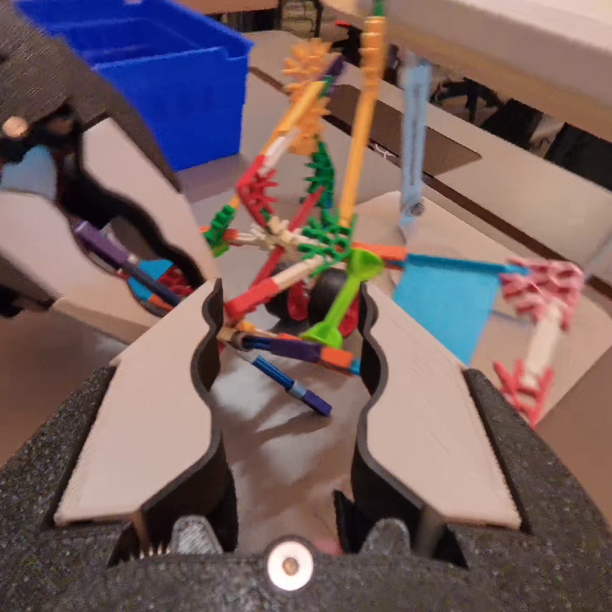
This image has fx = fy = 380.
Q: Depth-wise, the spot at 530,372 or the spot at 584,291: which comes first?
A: The spot at 530,372.
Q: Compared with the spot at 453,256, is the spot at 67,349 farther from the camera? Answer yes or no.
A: No.
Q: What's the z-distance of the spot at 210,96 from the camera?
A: 35.5 centimeters.
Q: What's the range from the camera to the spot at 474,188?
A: 41.9 centimeters.
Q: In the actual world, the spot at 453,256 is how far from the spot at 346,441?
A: 19.1 centimeters.
